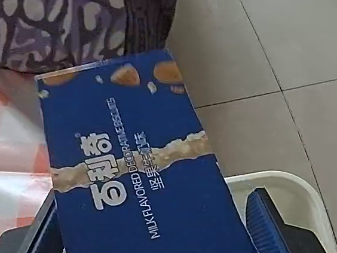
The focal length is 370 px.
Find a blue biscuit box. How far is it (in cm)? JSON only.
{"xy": [135, 170], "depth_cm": 11.0}
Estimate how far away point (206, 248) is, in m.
0.098
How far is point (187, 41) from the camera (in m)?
0.836
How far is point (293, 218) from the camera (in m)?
0.305
